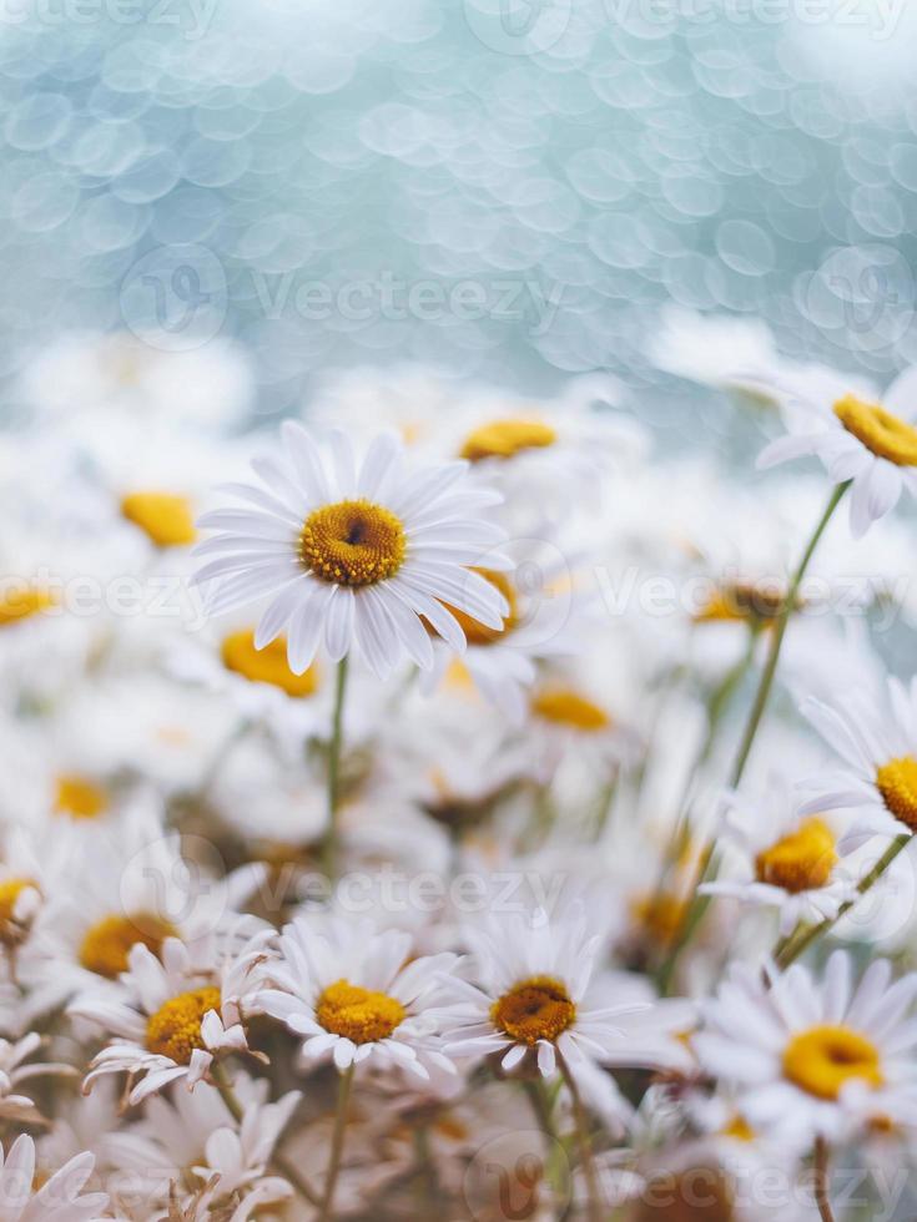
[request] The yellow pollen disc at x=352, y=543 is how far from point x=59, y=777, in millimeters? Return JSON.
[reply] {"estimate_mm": 110}
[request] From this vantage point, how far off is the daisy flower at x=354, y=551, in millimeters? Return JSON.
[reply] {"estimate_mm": 320}
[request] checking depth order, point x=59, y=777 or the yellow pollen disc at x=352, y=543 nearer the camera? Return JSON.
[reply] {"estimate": "yellow pollen disc at x=352, y=543"}
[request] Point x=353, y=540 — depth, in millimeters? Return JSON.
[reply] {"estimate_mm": 323}
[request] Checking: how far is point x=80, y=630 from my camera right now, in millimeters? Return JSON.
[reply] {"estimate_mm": 425}
